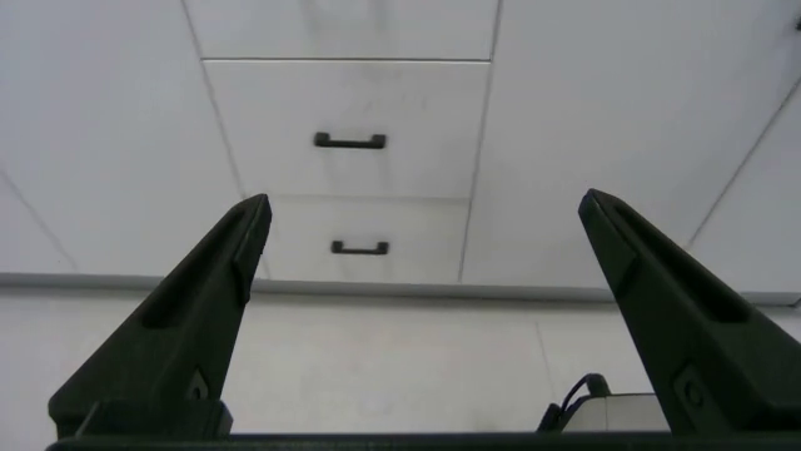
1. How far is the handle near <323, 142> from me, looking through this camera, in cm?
Approx. 57.3 centimetres.
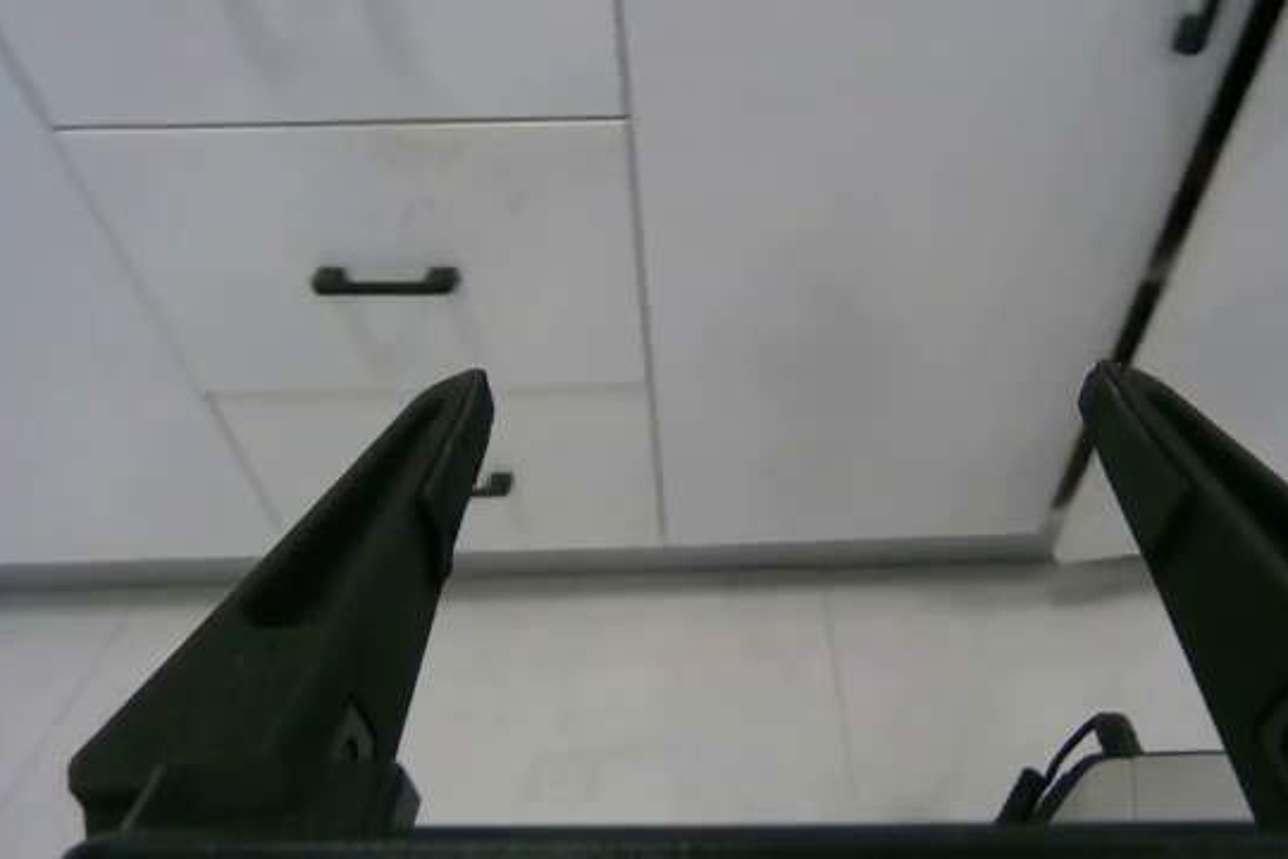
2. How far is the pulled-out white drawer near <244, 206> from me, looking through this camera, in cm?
Approx. 53.5 centimetres.
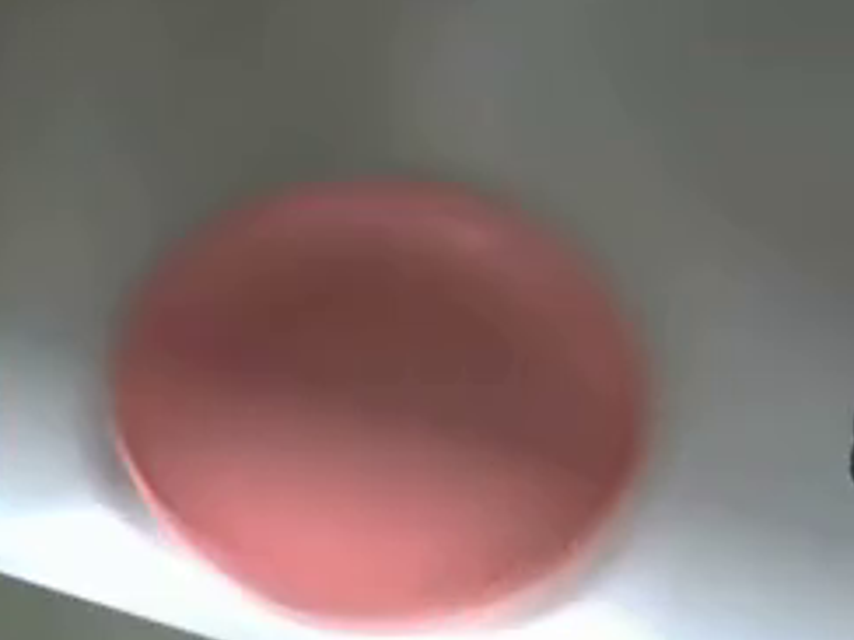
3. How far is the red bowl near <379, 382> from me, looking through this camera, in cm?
Approx. 34.6 centimetres.
